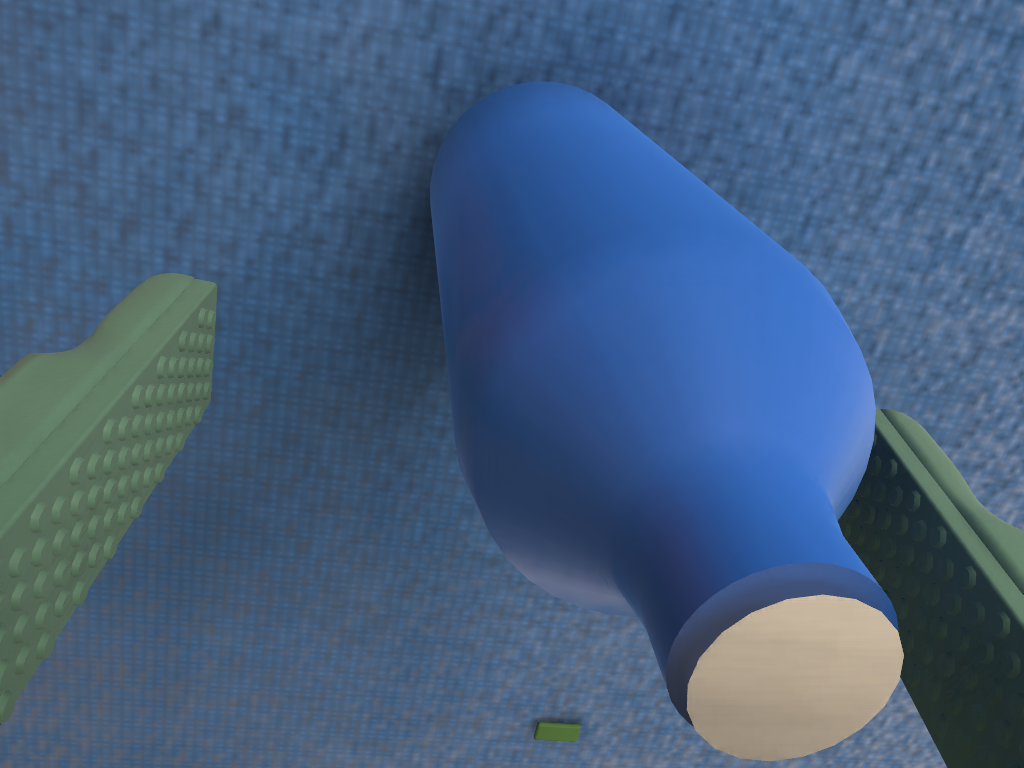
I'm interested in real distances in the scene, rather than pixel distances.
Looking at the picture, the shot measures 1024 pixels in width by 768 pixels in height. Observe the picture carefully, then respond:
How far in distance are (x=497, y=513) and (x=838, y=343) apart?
0.05 meters

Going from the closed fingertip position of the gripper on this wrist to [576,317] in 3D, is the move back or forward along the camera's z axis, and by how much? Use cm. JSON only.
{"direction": "back", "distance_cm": 4.5}

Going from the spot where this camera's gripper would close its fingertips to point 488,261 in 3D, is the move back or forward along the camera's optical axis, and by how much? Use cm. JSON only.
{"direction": "back", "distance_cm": 1.9}

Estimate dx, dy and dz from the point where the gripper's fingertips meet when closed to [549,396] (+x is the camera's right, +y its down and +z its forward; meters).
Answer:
(0.000, -0.002, -0.045)

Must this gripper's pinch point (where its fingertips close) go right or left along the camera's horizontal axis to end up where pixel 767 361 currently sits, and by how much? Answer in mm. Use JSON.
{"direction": "right", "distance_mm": 24}

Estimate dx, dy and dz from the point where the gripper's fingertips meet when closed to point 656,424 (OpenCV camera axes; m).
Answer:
(0.012, 0.001, -0.052)

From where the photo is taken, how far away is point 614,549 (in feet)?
0.31

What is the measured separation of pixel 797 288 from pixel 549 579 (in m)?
0.05

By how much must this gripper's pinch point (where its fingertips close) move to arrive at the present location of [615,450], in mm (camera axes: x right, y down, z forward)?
(7, 4, -50)

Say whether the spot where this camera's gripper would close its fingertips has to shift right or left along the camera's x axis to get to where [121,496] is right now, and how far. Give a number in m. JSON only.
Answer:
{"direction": "left", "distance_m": 0.052}

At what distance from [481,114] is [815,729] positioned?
156 mm

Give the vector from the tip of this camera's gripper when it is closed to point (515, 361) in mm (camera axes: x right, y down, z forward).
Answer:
(-3, -6, -43)

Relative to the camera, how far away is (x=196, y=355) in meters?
0.13

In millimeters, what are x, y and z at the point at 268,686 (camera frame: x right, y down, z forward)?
(-81, 100, 293)

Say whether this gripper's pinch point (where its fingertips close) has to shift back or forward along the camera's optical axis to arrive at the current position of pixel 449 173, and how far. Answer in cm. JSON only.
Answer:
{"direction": "forward", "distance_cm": 4.3}

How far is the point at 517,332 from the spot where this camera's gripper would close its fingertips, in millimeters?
42

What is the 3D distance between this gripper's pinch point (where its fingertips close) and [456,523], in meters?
0.13

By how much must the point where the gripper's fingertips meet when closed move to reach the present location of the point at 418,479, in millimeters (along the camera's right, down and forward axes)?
(-32, 25, 117)

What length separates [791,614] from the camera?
75mm

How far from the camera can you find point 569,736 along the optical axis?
0.32m
